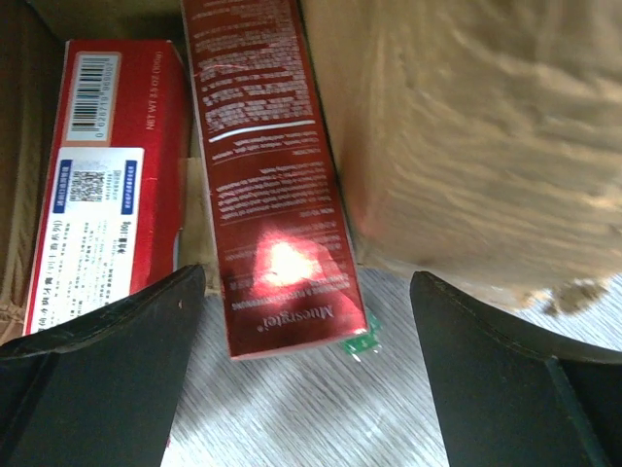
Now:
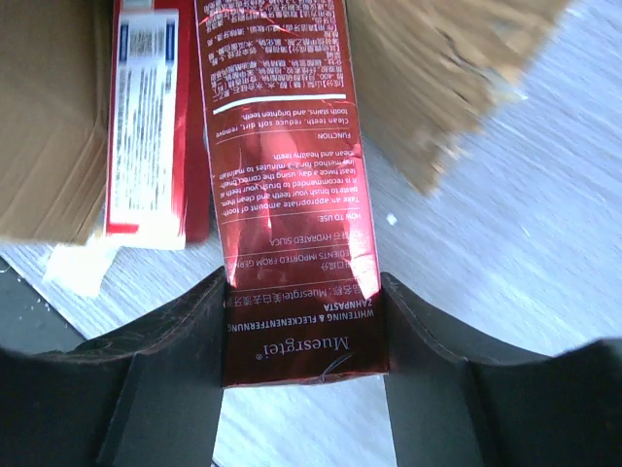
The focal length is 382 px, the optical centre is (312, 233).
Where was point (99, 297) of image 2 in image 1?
hidden
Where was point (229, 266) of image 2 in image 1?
moved
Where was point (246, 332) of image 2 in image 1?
moved
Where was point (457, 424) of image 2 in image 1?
on the gripper
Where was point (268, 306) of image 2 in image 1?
moved
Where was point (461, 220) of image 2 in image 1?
hidden
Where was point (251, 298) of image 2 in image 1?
moved
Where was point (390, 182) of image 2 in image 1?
hidden
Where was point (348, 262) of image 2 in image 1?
moved
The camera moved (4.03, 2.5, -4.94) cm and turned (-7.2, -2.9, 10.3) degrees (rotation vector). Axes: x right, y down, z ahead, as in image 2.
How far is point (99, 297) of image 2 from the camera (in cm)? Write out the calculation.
Same point in image 1: hidden, so can't triangulate
Depth by eye: about 26.2 cm
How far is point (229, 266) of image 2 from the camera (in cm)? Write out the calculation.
Same point in image 1: it moved, so can't triangulate
Depth by eye: about 12.8 cm
